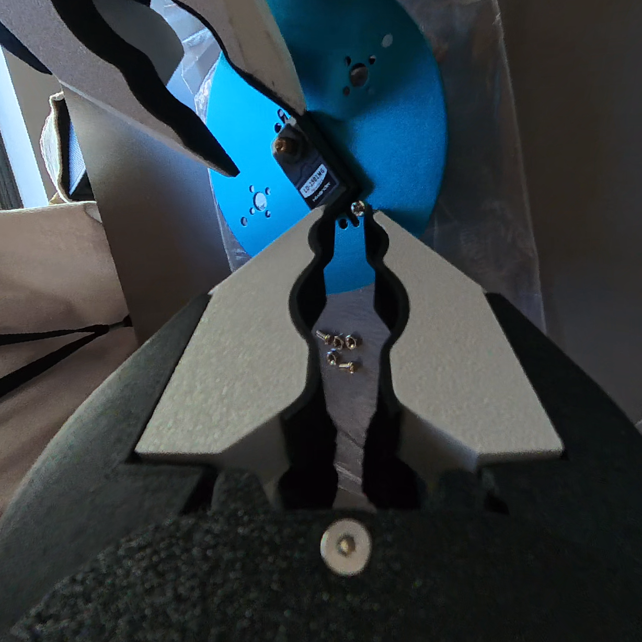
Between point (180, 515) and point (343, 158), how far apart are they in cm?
12.6

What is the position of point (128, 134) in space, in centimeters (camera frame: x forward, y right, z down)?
(29.0, -13.4, -13.3)

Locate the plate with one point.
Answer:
[385,146]

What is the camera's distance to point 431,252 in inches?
4.16

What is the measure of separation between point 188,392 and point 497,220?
126 millimetres

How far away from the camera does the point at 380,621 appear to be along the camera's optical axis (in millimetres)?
49

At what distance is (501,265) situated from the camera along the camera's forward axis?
0.156 meters

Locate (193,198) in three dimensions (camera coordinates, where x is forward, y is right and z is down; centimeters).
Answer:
(26.5, -8.0, -8.0)

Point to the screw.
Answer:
[358, 206]

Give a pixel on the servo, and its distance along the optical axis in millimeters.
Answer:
(314, 168), 149 millimeters

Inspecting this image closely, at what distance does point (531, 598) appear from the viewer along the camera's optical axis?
49mm

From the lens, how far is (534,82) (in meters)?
0.128

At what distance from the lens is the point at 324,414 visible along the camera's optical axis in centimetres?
24.3

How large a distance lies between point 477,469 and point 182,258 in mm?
263

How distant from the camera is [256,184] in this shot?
18.1 cm

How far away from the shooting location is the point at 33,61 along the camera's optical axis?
0.448 feet

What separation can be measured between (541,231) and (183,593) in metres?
0.144
